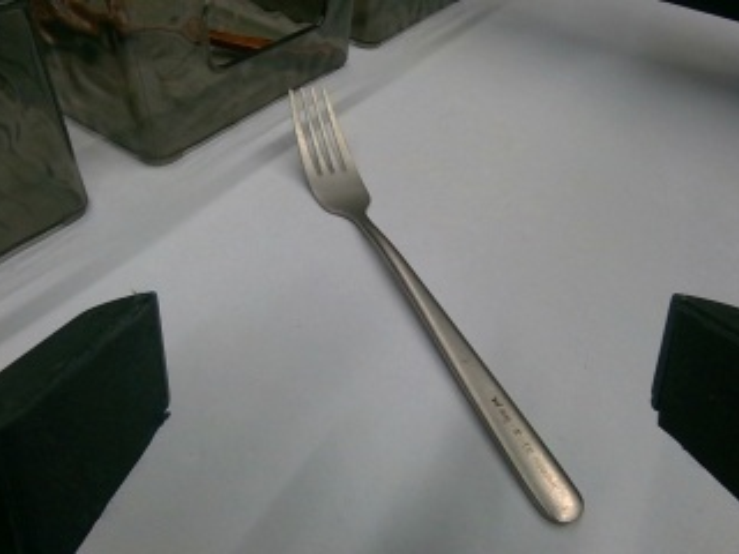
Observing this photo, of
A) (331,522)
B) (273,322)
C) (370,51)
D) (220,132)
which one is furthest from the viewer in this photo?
(370,51)

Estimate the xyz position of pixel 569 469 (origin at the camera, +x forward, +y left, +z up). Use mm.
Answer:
(149, -59, -57)

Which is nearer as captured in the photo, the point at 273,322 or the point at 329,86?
the point at 273,322

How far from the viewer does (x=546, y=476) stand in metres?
0.144

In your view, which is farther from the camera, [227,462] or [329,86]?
[329,86]

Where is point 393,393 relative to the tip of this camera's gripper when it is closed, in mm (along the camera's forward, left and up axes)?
(45, 1, -29)

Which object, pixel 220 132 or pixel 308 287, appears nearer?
pixel 308 287

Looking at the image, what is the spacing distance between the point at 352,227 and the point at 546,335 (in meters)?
0.087

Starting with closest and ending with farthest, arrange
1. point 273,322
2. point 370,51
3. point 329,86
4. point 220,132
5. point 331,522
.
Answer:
1. point 331,522
2. point 273,322
3. point 220,132
4. point 329,86
5. point 370,51

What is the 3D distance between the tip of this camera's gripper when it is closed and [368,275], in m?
0.079

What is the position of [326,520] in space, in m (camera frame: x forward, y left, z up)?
(0.131, 0.011, -0.064)

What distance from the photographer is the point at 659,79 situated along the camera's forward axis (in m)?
0.352

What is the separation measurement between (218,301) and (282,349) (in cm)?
3.0

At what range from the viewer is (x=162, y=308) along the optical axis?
0.556 feet

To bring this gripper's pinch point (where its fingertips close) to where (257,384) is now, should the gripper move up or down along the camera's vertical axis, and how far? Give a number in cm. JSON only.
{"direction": "down", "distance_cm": 2.6}

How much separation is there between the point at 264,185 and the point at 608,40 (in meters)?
0.322

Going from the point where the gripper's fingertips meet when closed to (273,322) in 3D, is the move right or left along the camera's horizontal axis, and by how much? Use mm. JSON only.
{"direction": "left", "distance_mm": 41}

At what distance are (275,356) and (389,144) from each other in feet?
0.449

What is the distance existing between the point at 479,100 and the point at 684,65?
19.6 cm

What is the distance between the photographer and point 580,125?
0.294 meters

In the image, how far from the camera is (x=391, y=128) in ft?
0.868

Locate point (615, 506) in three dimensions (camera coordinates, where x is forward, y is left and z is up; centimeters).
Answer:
(14.3, -7.1, -6.6)

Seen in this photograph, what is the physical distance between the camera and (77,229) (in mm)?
188

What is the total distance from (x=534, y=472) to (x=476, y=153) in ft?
0.546

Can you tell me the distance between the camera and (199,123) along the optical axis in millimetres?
222

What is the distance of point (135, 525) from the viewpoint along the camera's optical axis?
12.4 cm

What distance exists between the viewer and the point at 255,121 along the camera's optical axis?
0.826ft
